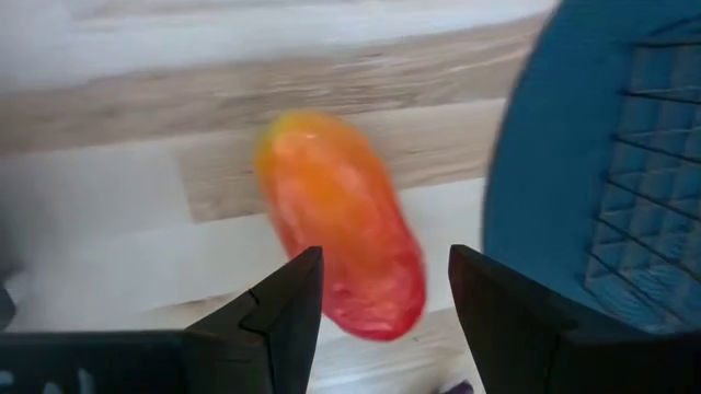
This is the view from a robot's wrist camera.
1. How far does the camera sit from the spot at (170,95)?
About 6.1 in.
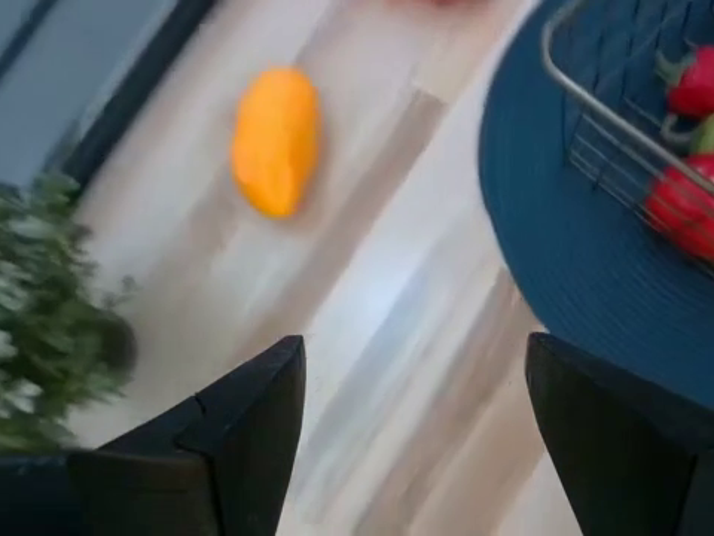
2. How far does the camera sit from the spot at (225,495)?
About 2.5 in.
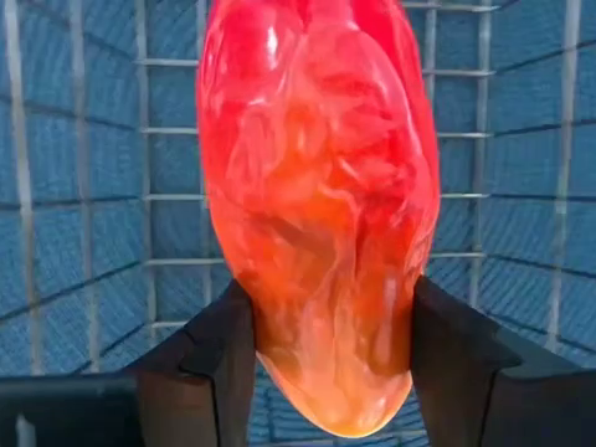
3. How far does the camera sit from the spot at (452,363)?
About 2.9 in.
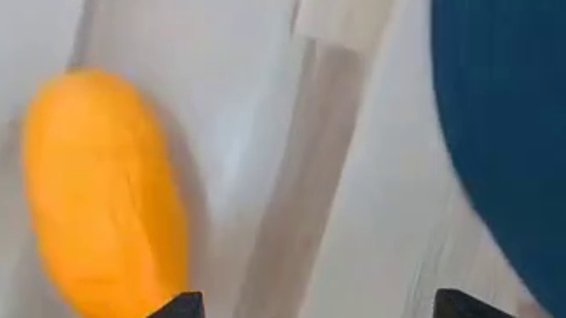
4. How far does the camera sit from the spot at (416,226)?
About 9.9 in.
